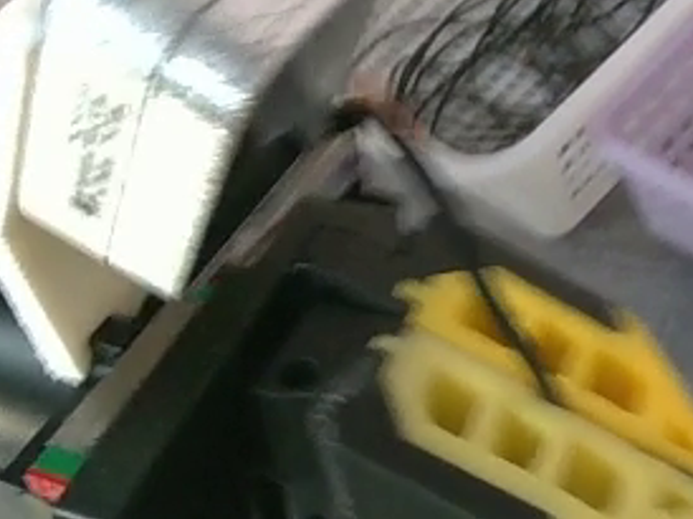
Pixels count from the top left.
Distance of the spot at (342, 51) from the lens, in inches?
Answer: 4.9 in
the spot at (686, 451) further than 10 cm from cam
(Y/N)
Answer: Y
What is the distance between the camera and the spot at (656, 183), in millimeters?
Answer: 405 mm
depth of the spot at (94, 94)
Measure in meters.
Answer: 0.109 m
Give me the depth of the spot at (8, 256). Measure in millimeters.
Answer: 136 mm
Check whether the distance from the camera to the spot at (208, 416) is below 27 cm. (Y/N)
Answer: Y
